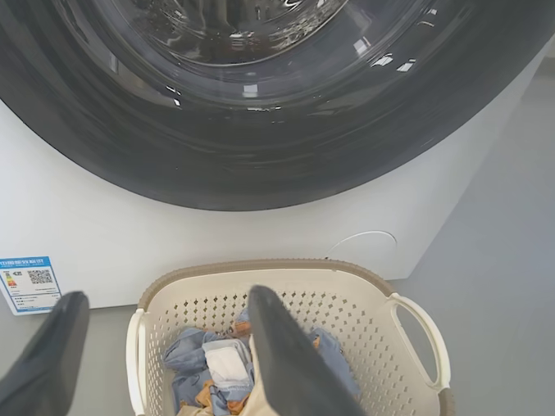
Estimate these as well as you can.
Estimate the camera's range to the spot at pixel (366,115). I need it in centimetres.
about 38.4 centimetres
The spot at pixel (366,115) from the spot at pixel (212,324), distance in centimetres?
about 29.5 centimetres
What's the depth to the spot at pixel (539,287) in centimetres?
about 71.6 centimetres
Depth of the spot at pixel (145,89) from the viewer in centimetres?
about 32.4 centimetres
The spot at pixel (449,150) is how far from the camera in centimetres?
about 48.5 centimetres
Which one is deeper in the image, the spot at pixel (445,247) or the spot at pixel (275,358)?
the spot at pixel (445,247)
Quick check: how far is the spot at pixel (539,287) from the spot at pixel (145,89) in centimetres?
about 67.4 centimetres
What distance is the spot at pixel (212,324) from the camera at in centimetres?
about 49.7 centimetres
